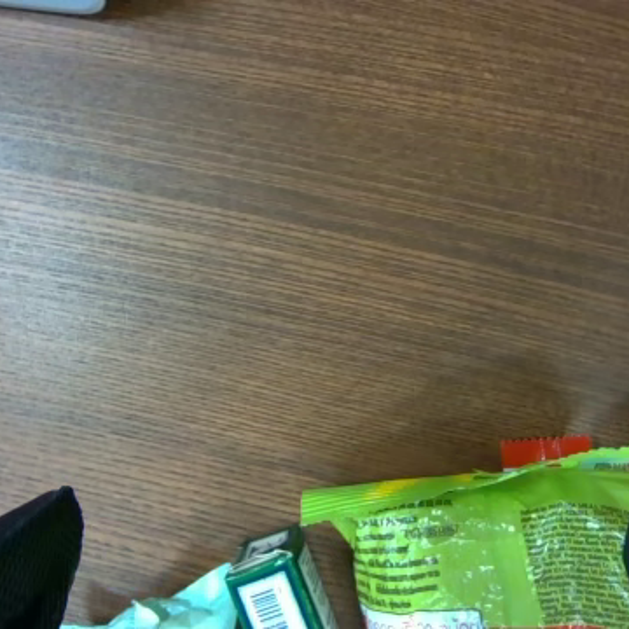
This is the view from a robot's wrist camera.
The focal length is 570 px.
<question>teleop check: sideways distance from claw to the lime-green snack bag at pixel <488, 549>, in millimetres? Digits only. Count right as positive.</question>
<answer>44</answer>
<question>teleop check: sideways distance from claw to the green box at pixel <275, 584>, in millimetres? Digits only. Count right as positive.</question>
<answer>-27</answer>
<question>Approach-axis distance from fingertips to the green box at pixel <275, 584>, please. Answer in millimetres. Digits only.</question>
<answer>67</answer>
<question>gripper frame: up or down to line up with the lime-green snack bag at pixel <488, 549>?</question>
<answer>down</answer>
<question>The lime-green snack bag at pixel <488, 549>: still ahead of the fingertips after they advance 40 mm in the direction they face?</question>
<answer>yes</answer>
